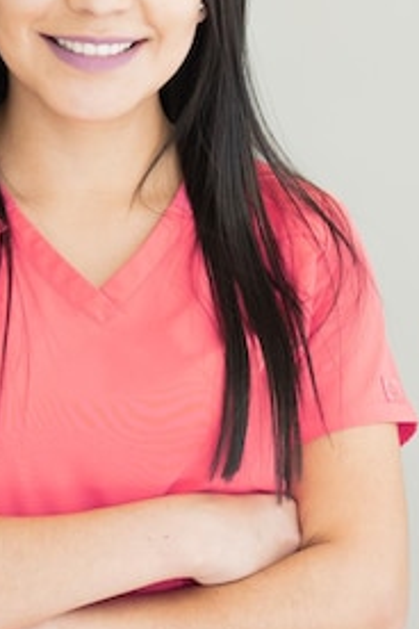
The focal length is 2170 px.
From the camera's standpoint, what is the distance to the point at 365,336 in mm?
1675

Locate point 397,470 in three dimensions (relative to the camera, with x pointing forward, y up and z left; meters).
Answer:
(1.67, -0.12, -0.14)

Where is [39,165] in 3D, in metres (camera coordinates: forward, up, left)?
(1.68, 0.12, 0.13)

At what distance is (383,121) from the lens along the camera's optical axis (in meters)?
2.84

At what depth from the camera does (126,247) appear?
1669 millimetres

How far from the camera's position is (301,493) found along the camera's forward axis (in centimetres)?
166

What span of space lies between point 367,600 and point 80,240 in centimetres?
35

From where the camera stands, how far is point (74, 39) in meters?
1.58

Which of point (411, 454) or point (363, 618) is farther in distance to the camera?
point (411, 454)

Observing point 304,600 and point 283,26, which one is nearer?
point 304,600

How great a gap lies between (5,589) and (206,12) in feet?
1.53

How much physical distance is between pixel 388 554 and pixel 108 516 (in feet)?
0.74

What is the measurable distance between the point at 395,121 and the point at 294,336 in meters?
1.25

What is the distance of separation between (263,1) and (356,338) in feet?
3.80

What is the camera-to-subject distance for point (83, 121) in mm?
1653

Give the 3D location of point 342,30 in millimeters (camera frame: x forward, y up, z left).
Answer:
(2798, 366, -172)

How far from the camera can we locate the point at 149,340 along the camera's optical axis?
63.5 inches

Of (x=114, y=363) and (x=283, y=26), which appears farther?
(x=283, y=26)

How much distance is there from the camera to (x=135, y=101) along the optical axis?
63.4 inches

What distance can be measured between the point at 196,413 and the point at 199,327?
0.22 ft

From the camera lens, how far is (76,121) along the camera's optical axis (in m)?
1.66
